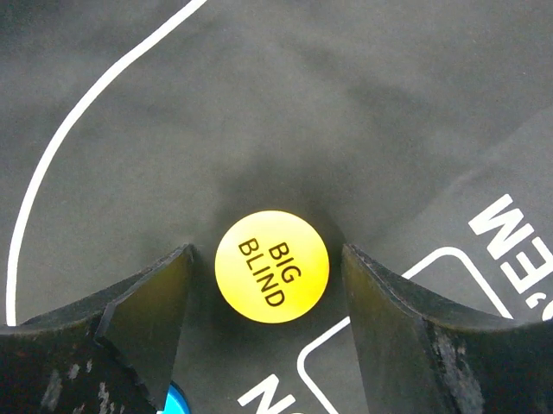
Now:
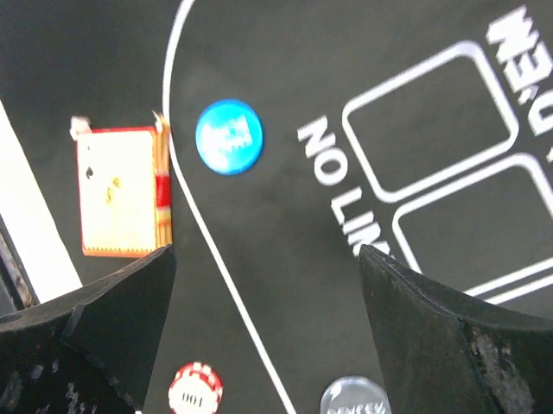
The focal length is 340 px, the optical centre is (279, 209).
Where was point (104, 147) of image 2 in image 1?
out of view
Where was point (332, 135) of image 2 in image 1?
[287, 394]
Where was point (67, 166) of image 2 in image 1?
out of view
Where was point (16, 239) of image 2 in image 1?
out of view
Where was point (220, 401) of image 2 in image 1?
out of view
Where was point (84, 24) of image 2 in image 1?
out of view
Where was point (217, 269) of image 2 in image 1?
out of view
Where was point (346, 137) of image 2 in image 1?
[309, 392]
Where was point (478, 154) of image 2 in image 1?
hidden
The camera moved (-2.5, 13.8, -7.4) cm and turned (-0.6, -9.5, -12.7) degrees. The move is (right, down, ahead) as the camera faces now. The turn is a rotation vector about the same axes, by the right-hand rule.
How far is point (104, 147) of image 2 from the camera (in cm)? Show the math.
In image 1: out of view, so can't triangulate
Depth by eye ≈ 24.4 cm
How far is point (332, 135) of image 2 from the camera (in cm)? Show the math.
In image 1: (287, 394)
Lens distortion: small
Corrected for the turn = (287, 394) rotated by (0.6, 9.5, 12.7) degrees = (302, 394)
Parallax in y = 394 − 135 = 259 px
Pixels from centre = 394 − 209 = 185 px
Depth = (focal length × move down − pixels from centre × move ahead) / parallax = (340 × 13.8 − 185 × (-7.4)) / 259 = (4692 − (-1369)) / 259 = 6061 / 259 = 23.4 cm
